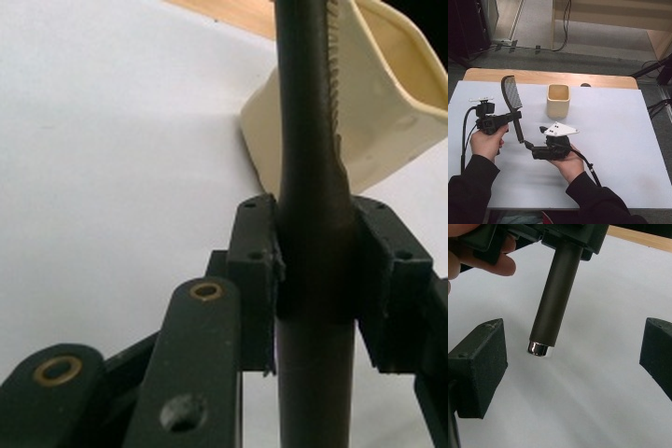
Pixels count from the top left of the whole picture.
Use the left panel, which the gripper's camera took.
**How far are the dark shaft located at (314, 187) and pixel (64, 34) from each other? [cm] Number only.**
21.4

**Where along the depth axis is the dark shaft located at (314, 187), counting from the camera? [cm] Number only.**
8.4

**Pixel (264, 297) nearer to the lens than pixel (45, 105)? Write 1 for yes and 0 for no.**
1

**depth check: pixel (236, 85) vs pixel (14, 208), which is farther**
pixel (236, 85)

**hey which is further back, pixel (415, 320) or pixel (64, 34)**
pixel (64, 34)

